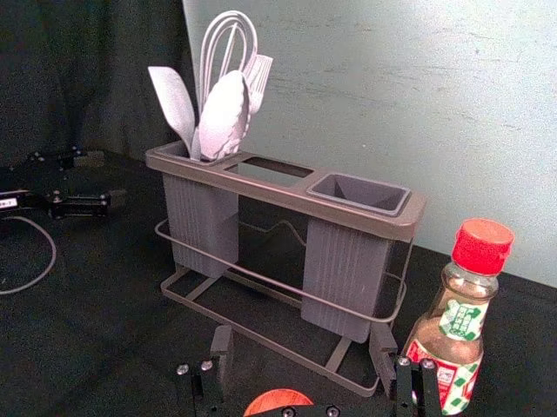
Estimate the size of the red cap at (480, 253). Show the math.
True size ≈ 3.6 cm
Edges: (475, 272), (489, 220)
Size in the image = √((489 − 475)² + (272 − 220)²) = 54 px
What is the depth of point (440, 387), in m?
0.24
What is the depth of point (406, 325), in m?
0.36
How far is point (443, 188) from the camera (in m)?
0.73
